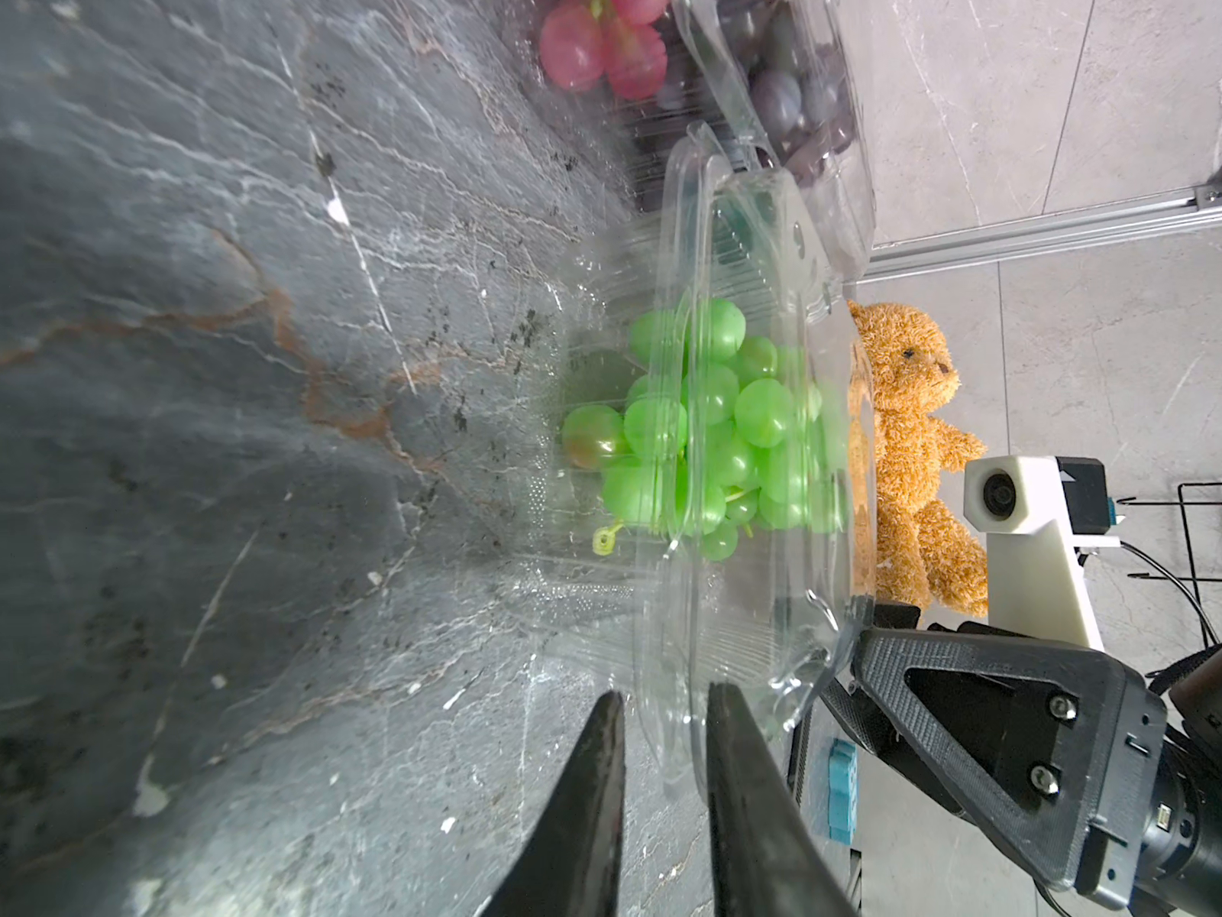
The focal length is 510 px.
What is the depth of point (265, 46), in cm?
8.9
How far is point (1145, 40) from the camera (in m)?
0.438
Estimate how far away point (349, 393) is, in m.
0.100
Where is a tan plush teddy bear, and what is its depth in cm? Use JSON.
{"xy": [922, 450], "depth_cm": 50.4}
